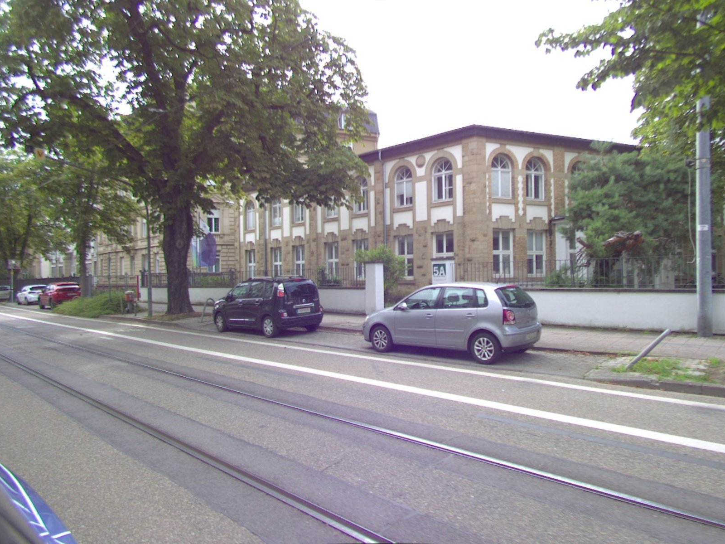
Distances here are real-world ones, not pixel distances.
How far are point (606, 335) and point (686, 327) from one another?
1.73 metres

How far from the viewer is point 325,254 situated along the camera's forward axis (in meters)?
27.6

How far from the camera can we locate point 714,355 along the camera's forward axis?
7544mm

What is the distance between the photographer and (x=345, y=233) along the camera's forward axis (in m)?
26.1

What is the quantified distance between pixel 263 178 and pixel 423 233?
9842 millimetres

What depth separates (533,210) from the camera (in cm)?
2146

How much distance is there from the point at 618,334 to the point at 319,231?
65.5 feet

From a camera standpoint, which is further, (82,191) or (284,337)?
(82,191)

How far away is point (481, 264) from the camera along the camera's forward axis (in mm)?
20266

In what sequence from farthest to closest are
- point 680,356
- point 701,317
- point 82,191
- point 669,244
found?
1. point 82,191
2. point 669,244
3. point 701,317
4. point 680,356

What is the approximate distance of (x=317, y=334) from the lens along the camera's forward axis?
1265 cm

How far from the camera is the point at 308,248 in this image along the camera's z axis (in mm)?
28337

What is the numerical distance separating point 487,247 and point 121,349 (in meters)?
15.2

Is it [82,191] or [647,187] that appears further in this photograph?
[82,191]

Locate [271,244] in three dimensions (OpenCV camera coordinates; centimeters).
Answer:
(-619, -181, 3111)

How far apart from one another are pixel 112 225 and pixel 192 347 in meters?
21.5

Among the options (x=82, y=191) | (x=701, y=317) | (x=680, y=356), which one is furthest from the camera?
(x=82, y=191)

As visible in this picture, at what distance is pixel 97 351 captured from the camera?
10235mm

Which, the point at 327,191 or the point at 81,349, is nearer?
the point at 81,349

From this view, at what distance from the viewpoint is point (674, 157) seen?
49.8 feet

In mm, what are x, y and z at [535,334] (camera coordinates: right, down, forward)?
(3184, 1106, 8154)

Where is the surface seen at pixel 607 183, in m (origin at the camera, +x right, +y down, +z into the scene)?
(8.18, -2.87, 14.70)

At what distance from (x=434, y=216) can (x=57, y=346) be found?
52.0ft
